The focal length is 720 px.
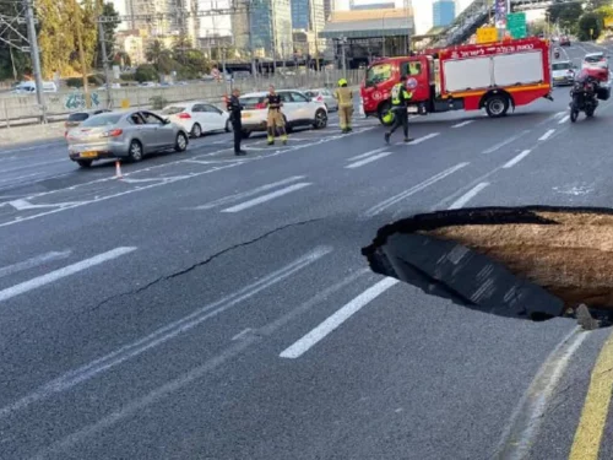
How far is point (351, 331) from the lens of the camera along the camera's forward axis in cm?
574

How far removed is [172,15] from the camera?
39.5 m

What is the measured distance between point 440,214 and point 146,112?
14.6m

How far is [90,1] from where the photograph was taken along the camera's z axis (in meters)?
57.3

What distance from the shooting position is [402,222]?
376 inches

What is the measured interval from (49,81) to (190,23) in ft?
45.9

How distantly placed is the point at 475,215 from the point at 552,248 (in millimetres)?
1094

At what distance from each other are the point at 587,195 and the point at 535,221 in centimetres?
133

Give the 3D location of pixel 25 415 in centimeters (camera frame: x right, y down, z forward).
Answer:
(-175, 116, 467)

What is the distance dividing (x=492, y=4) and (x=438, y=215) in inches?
2359

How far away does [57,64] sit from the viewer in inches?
2284

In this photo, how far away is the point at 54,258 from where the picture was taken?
8971 mm

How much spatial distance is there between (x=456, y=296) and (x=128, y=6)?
2762 inches

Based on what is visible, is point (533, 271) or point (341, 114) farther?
point (341, 114)

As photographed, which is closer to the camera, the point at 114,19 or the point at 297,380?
the point at 297,380

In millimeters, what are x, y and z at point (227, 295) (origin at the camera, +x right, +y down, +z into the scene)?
(-742, 614, 6910)

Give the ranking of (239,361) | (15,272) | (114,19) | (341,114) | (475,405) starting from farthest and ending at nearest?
(114,19) > (341,114) > (15,272) > (239,361) > (475,405)

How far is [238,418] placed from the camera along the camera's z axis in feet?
14.4

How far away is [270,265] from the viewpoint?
310 inches

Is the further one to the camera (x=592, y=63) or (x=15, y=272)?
(x=592, y=63)

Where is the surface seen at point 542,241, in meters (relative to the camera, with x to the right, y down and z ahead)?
(3.05, 0.14, 9.11)

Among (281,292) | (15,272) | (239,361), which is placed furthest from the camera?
(15,272)

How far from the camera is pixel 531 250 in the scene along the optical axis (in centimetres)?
914
